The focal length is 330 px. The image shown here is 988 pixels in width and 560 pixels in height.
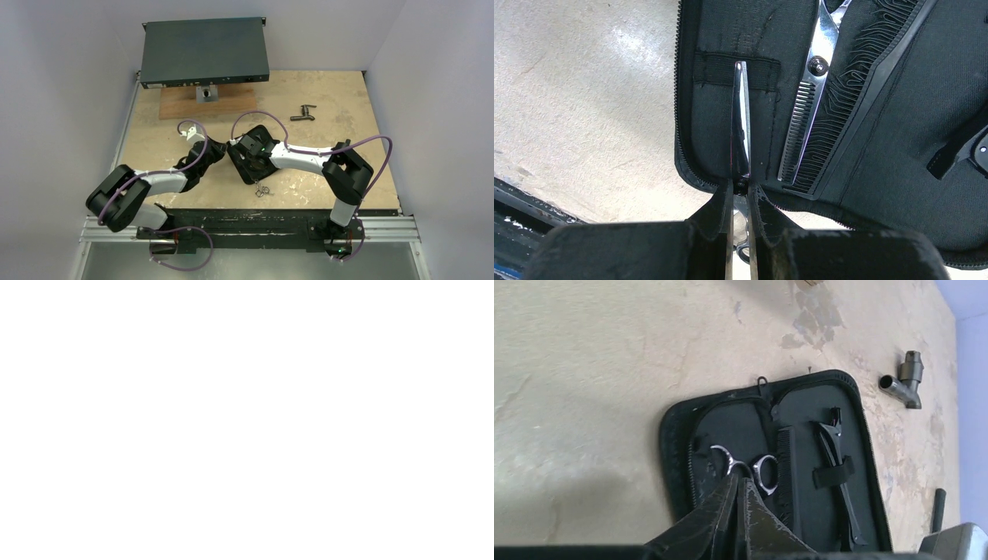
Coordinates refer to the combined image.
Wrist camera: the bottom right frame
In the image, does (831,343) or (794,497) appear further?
(831,343)

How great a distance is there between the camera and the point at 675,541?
3.06 inches

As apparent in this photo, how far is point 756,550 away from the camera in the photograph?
0.072 m

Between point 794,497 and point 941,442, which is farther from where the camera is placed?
point 941,442

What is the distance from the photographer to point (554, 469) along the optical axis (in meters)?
0.155

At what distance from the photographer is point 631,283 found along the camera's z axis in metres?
0.193

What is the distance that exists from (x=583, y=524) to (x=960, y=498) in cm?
71.9

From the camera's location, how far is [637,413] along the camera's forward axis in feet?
0.613

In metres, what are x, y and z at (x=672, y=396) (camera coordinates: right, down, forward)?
(-0.041, -0.014, 0.203)

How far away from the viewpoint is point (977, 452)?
650mm

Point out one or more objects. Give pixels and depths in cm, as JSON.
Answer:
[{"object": "open black case", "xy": [687, 443], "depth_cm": 19.2}, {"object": "slim black comb", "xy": [785, 467], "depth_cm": 24.9}]

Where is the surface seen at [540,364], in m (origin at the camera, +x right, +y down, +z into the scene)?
(-0.092, -0.026, 0.156)

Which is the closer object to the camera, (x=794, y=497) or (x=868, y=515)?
(x=794, y=497)

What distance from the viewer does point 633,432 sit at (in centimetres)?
18.4

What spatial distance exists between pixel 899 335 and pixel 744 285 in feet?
1.059

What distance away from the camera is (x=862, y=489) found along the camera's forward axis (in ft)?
0.957

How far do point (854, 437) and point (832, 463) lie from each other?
0.124ft

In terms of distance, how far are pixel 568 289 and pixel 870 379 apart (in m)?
0.334
